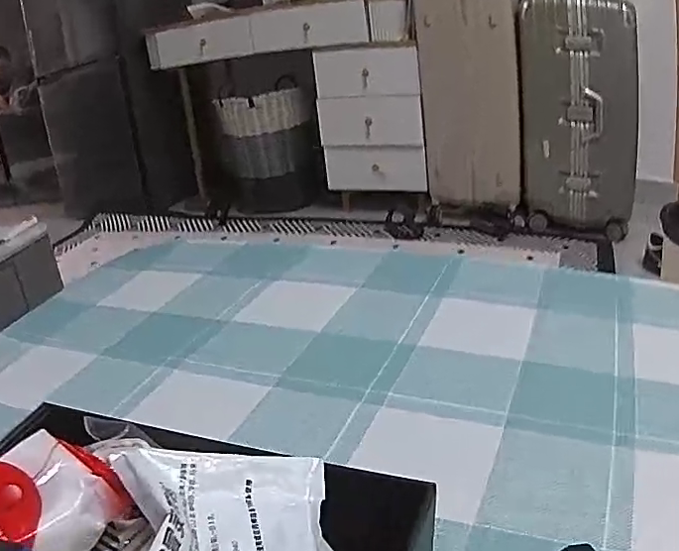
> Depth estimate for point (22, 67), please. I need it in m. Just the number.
2.38
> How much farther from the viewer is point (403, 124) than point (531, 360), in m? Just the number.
1.48
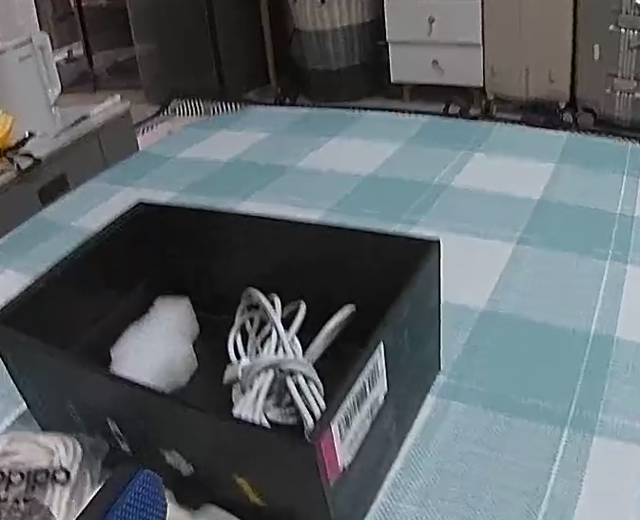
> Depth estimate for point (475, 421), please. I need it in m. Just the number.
0.25
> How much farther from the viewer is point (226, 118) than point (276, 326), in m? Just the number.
0.43
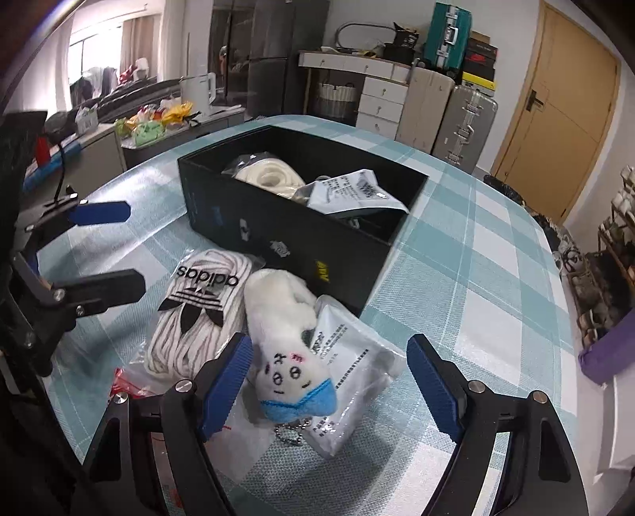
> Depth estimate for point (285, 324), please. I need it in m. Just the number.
0.12
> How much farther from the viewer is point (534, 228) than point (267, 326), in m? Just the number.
0.23
